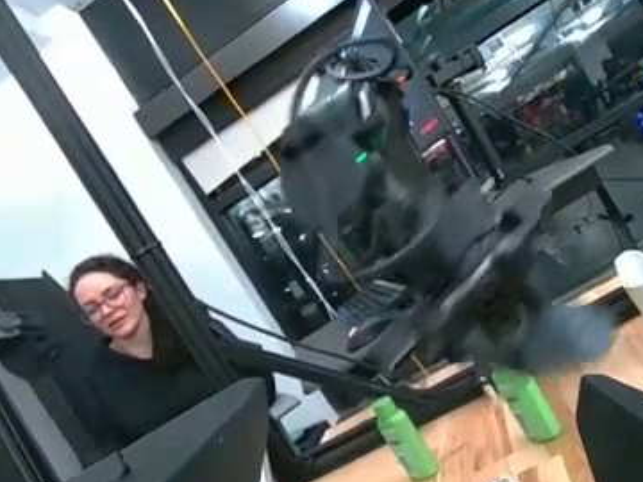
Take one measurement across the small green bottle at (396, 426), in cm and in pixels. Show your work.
Physical size ≈ 10.1 cm
Endpoints: (379, 399), (429, 478)
Size in the image = √((429 - 379)² + (478 - 399)²) = 93 px
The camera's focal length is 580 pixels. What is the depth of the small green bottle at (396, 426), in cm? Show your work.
Depth = focal length · physical size / size in the image = 580 · 10.1 / 93 = 63.0 cm
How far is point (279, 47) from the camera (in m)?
3.468
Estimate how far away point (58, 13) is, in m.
3.416
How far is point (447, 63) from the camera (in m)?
3.416
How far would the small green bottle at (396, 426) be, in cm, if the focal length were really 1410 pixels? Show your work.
Depth = focal length · physical size / size in the image = 1410 · 10.1 / 93 = 153.1 cm
